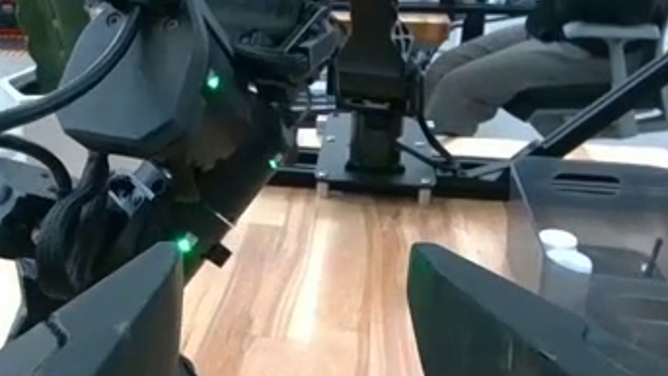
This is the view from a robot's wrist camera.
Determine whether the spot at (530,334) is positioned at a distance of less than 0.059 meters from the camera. No.
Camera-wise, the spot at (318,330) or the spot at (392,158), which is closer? The spot at (318,330).
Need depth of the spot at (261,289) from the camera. Approximately 0.536 meters.
